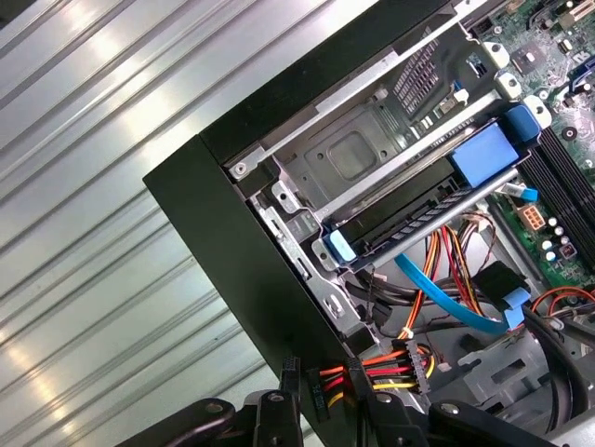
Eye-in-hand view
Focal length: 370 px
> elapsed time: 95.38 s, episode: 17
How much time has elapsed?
95.38 s
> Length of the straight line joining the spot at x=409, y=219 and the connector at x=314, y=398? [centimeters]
9.6
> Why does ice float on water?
Ice floats because it is less dense than liquid water.
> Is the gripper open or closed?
Slightly open
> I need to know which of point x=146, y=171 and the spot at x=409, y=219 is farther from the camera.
point x=146, y=171
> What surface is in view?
A ridged, silvery metal surface
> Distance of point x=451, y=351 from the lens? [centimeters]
33.2
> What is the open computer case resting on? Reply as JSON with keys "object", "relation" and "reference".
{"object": "open computer case", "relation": "on", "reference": "ridged metal surface"}
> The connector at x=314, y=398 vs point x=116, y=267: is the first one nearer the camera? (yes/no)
yes
